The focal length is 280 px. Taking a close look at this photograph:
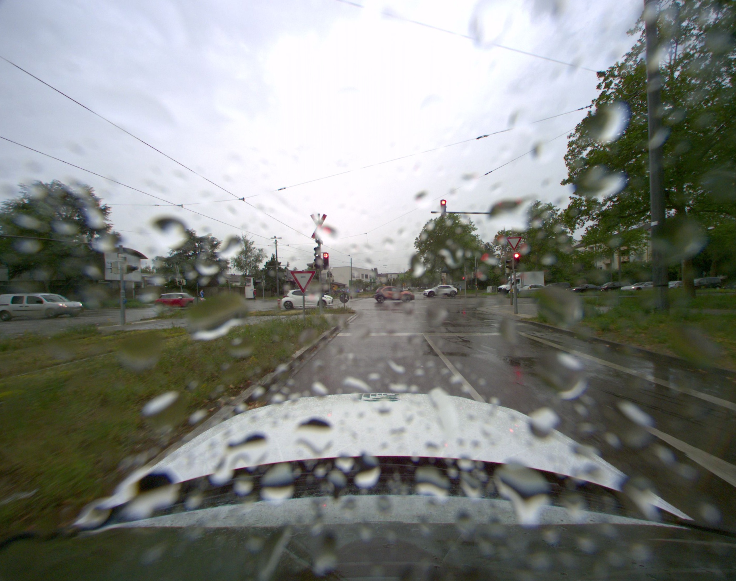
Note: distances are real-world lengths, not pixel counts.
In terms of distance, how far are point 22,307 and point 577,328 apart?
31836 mm

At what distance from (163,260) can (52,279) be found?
30.6 meters

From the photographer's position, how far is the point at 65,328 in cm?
971

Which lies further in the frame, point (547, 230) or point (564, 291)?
point (547, 230)

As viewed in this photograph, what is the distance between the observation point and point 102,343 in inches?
304

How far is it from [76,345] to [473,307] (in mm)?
19183

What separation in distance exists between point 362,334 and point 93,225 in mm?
53811

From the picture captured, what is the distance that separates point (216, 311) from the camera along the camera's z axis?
1777cm

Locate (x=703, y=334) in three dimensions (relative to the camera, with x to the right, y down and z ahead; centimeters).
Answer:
(750, 102, 625)

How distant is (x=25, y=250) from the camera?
32.0 m

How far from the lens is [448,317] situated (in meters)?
13.1

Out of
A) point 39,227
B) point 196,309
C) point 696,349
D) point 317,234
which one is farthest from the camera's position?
point 39,227

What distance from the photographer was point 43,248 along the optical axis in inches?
1408

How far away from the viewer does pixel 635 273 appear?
55.5 metres

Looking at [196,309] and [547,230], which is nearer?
[196,309]

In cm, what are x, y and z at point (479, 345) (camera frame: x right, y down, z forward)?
(277, 147, 716)

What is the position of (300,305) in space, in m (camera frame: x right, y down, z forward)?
(-5.58, 1.29, 21.11)

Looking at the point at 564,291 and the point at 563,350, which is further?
the point at 564,291

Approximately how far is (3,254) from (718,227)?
96.4m

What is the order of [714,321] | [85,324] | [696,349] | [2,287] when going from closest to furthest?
1. [696,349]
2. [714,321]
3. [85,324]
4. [2,287]

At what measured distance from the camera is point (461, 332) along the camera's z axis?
8.92 m

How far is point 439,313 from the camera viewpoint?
15310 mm

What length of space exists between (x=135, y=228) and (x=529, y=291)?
107 ft
